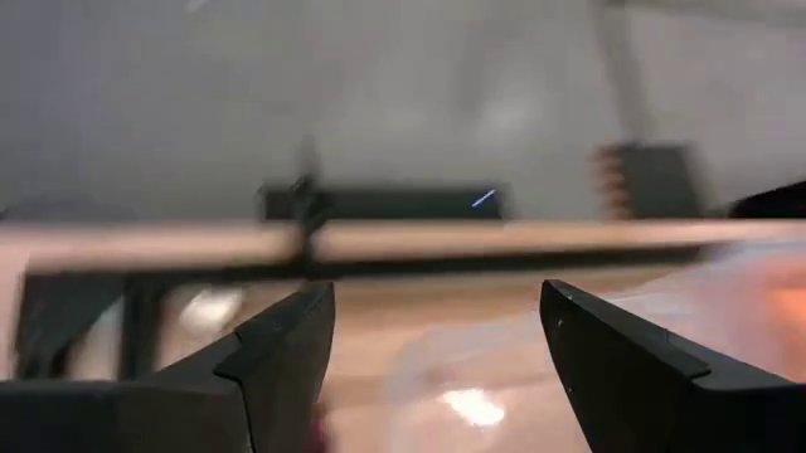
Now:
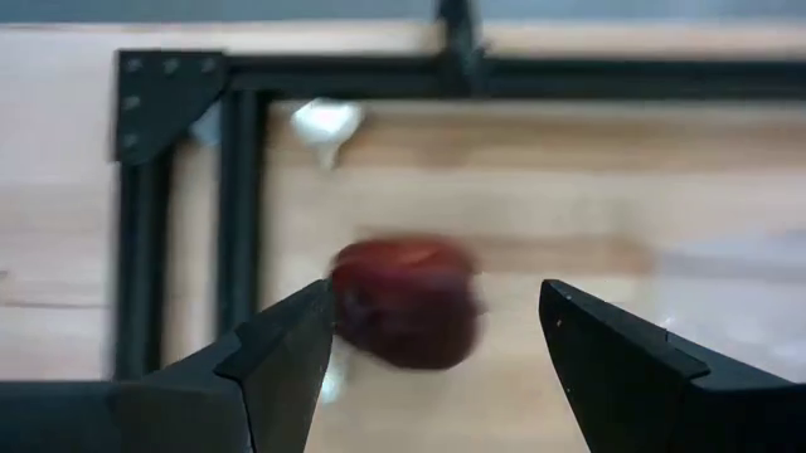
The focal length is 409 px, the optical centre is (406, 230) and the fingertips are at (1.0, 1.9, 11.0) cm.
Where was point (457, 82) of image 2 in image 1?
[310, 272]
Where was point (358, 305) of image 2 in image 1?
out of view
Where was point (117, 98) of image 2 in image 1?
[20, 310]
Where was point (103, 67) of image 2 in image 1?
[10, 282]
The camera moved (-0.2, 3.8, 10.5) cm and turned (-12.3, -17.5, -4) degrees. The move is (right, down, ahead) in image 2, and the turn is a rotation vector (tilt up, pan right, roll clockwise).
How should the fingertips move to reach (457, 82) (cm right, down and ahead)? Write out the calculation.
In image 1: (310, 272)
Lens distortion: small
Without the rotation = (310, 272) rotated by (12.3, 17.5, 4) degrees = (437, 181)
Shift in y = 181 - 82 = 99 px
Pixels from centre = 181 - 230 = -49 px
Depth = (focal length · move down - pixels from centre · move ahead) / shift = (409 · 3.8 - (-49) · 10.5) / 99 = (1554.2 - (-514.5)) / 99 = 2068.7 / 99 = 20.9 cm
Right of the camera = (x - centre x) · depth / focal length = (457 - 406) · 20.9 / 409 = 2.6 cm
Down from the camera = (y - centre y) · depth / focal length = (82 - 230) · 20.9 / 409 = -7.6 cm
Offset = (right, down, depth) - fingertips = (2.6, -7.6, 20.9) - (1.0, 1.9, 11.0) = (1.6, -9.5, 9.9) cm
Would the fingertips close on that exact spot? no
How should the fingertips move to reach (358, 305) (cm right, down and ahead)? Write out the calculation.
In image 1: out of view, so can't triangulate
Estimated depth ≈ 17.6 cm
Right of the camera = (x - centre x) · depth / focal length = (358 - 406) · 17.6 / 409 = -2.1 cm
Down from the camera = (y - centre y) · depth / focal length = (305 - 230) · 17.6 / 409 = 3.2 cm
Offset = (right, down, depth) - fingertips = (-2.1, 3.2, 17.6) - (1.0, 1.9, 11.0) = (-3.1, 1.3, 6.6) cm
Would the fingertips close on that exact spot? no
